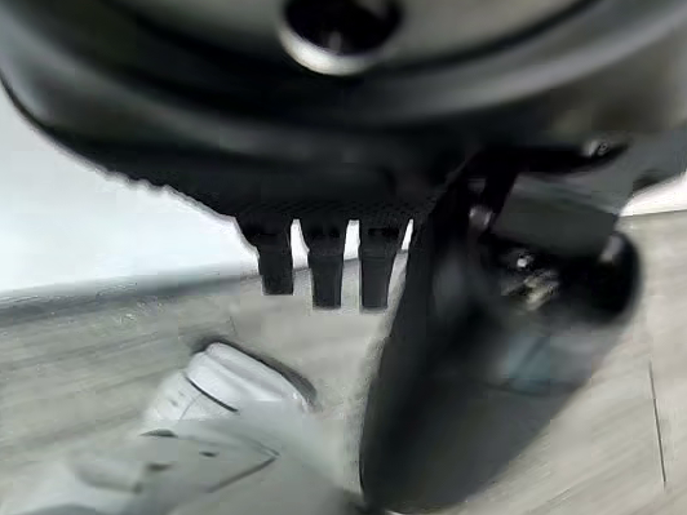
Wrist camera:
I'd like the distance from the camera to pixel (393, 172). 61 millimetres
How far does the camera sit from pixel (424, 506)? 76 millimetres
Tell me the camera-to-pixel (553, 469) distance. 720 millimetres
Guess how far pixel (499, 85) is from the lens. 50 millimetres
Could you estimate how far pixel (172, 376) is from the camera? 515 millimetres
